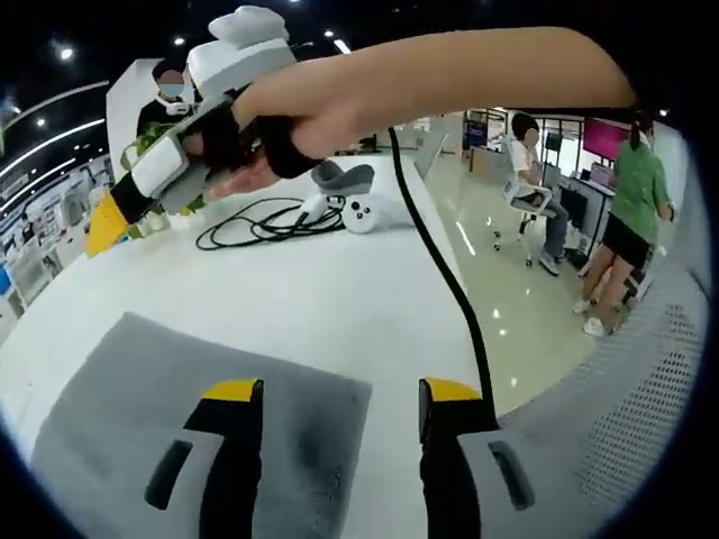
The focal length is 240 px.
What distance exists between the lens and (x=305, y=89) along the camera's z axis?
0.303ft

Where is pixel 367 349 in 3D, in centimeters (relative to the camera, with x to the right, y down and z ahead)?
(1.5, 6.7, 20.0)

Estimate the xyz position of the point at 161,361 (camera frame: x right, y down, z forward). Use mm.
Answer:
(-193, 90, 173)

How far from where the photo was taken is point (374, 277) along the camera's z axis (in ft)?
0.952

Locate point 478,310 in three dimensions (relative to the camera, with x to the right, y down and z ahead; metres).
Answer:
(0.851, 0.252, 1.422)

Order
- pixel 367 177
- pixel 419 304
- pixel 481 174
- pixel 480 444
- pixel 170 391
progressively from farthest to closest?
1. pixel 481 174
2. pixel 367 177
3. pixel 419 304
4. pixel 170 391
5. pixel 480 444

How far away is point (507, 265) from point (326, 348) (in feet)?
6.979

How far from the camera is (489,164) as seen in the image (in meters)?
4.060

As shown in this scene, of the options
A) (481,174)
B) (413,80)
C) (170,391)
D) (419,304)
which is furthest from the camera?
(481,174)

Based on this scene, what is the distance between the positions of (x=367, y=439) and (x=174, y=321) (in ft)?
0.801

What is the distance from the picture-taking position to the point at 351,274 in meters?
0.297

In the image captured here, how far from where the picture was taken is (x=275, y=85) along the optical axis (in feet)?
0.300

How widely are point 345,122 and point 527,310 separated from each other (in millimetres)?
1811

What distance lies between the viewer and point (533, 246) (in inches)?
79.56

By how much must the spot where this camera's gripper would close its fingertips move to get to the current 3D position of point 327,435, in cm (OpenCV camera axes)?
(-1.3, 6.1, 1.1)

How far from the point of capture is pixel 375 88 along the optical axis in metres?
0.091

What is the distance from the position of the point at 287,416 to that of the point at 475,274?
1903 mm

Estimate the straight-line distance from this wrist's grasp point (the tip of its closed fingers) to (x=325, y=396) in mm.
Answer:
59

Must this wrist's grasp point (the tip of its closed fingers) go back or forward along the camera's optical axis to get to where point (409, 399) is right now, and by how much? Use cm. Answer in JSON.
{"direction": "forward", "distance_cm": 3.3}

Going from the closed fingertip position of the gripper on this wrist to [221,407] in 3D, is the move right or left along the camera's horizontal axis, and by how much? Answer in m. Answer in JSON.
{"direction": "left", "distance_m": 0.050}

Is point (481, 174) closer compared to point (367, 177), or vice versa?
point (367, 177)

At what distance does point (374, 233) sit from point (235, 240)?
24.8cm

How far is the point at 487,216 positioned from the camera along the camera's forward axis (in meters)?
2.655

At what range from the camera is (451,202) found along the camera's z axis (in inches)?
120.60

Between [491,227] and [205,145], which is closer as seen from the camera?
[205,145]

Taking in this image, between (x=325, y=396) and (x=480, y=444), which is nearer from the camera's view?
(x=480, y=444)

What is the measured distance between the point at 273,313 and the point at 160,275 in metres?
0.252
